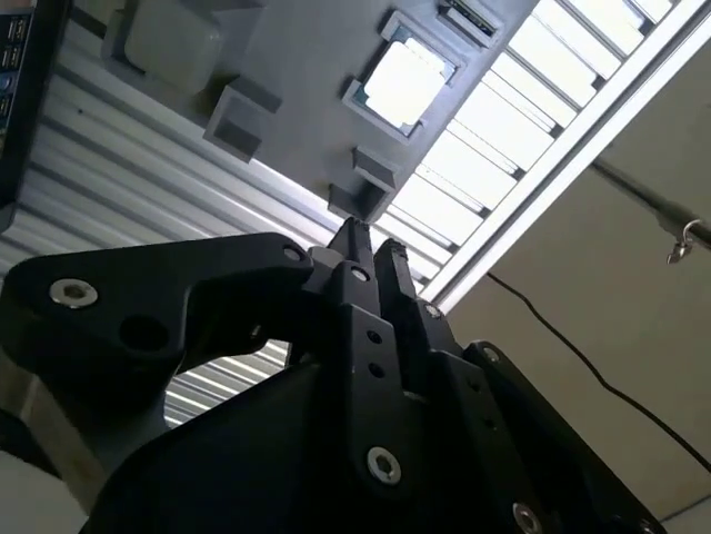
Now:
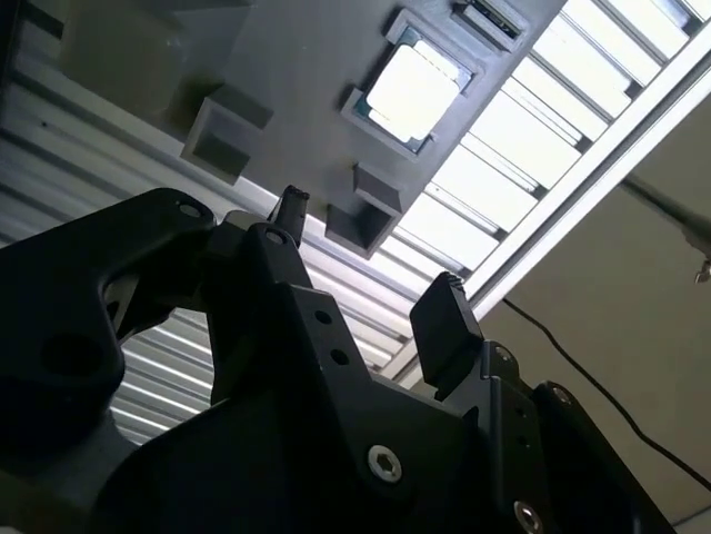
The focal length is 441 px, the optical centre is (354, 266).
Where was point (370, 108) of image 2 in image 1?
[367, 97]
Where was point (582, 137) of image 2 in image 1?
[555, 124]
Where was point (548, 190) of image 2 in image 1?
[525, 172]
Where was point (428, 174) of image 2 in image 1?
[418, 156]
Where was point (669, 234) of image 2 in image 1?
[658, 229]
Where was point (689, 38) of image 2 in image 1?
[644, 37]
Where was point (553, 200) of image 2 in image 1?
[531, 182]
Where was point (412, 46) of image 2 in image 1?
[403, 42]
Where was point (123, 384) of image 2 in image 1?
hidden
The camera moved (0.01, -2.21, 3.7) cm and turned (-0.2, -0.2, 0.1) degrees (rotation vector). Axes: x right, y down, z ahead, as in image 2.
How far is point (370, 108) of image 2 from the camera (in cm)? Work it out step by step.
Match in image 1: (367, 97)
Lens distortion: small
Corrected for the turn = (367, 97) rotated by (0.2, 0.2, -0.1) degrees = (368, 95)
Parallax in y = 95 - 108 = -13 px
Pixels from centre = 95 - 266 = -171 px
Depth = (focal length * move down - pixels from centre * move ahead) / parallax = (441 * (-2.21) - (-171) * 3.7) / (-13) = (-974.61 - (-632.7)) / (-13) = -341.91 / (-13) = 26.3 cm
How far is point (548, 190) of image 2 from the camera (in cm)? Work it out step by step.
Match in image 1: (525, 172)
Lens distortion: small
Corrected for the turn = (525, 172) rotated by (0.2, 0.2, -0.1) degrees = (527, 170)
Parallax in x = 527 - 548 = -21 px
Pixels from centre = 527 - 354 = 173 px
Depth = (focal length * move right - pixels from centre * move ahead) / parallax = (441 * 0.01 - 173 * 3.7) / (-21) = (4.41 - 640.1) / (-21) = -635.69 / (-21) = 30.3 cm
